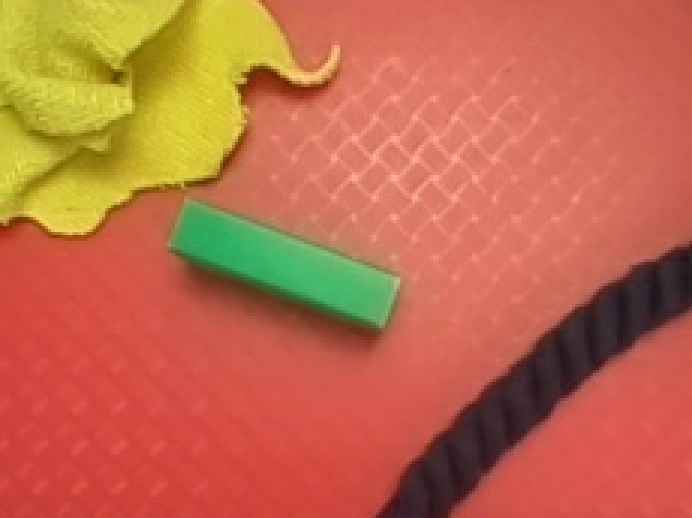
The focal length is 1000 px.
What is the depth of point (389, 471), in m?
0.283
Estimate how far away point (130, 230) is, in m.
0.284
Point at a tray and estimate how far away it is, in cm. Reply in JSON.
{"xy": [28, 489], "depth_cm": 28.0}
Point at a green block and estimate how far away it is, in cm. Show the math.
Pixel: (284, 269)
Edges: (175, 224), (392, 306)
Size in the image = √((392 - 175)² + (306 - 224)²) = 232 px
Real size ≈ 6.1 cm
Distance = focal length · real size / size in the image = 1000 · 6.1 / 232 = 26.3 cm
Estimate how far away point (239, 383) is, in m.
0.283
